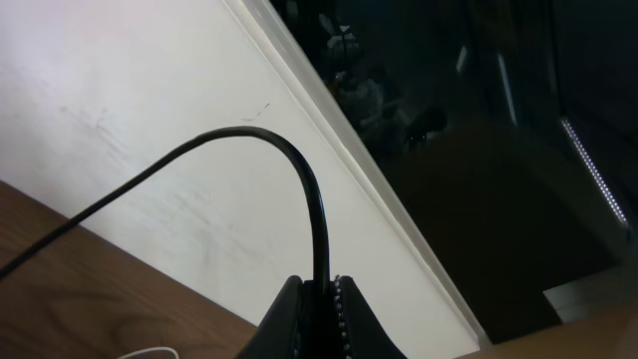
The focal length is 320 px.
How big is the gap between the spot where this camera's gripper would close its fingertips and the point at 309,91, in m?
0.294

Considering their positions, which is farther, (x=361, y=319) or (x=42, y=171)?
(x=42, y=171)

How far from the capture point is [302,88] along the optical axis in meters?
0.350

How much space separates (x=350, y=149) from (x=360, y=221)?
0.130m

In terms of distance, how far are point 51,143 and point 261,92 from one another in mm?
246

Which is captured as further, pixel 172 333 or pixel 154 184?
pixel 172 333

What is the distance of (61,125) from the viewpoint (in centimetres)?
34.8

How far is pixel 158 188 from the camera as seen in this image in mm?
416

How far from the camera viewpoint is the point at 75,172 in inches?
15.29

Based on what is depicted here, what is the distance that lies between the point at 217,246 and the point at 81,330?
7.46 inches

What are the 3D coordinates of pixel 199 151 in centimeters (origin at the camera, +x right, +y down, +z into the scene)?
(-14.5, -3.4, 38.6)

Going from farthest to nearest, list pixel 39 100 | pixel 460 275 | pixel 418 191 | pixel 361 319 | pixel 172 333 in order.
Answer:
pixel 460 275 > pixel 418 191 > pixel 172 333 > pixel 39 100 > pixel 361 319

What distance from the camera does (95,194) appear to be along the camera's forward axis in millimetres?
414

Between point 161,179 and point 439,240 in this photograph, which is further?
point 439,240

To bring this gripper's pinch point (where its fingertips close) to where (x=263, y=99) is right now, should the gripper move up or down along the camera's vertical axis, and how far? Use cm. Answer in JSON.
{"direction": "up", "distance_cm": 12.0}

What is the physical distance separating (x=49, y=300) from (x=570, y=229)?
38.26 inches

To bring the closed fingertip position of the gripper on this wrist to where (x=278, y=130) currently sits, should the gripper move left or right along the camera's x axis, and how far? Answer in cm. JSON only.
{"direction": "left", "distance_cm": 4.8}

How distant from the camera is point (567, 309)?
31.61 inches

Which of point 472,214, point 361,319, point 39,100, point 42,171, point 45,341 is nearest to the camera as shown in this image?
point 361,319

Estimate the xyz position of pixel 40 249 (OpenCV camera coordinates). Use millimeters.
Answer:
(-339, 85, 387)

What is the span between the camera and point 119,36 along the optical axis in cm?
29.8

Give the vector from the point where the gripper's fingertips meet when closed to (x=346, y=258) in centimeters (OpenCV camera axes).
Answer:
(4.3, 10.0, 45.3)

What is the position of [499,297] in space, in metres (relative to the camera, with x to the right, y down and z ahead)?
(0.464, 0.306, 0.834)

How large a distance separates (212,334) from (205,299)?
0.060 m

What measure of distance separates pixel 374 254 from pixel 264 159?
26.4cm

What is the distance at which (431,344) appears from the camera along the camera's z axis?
2.652ft

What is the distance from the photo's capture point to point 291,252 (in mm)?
525
